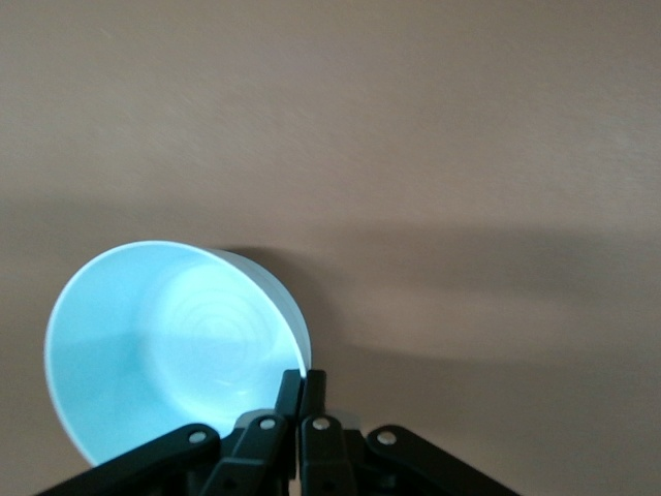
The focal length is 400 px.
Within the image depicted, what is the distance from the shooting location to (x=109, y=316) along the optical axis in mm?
179

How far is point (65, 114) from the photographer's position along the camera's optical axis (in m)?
0.199

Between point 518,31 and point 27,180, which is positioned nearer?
point 518,31

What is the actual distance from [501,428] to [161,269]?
7.26 inches

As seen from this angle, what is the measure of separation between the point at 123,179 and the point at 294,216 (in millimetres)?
90

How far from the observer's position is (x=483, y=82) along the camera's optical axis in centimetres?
17.9

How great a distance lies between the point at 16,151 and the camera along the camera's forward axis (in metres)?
0.204

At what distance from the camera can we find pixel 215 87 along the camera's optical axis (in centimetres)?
19.0

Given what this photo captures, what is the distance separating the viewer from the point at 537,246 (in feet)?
0.612

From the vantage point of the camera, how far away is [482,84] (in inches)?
7.03

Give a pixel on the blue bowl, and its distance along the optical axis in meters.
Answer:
(170,342), 0.198 meters

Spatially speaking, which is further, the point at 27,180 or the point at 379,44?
the point at 27,180

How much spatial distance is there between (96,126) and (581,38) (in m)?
0.230

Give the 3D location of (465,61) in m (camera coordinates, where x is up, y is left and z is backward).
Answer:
(0.084, -0.059, -0.178)

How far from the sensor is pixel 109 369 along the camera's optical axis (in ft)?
0.592

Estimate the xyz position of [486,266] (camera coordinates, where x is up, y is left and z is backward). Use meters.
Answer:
(-0.008, -0.073, -0.190)

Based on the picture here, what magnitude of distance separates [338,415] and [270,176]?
122mm
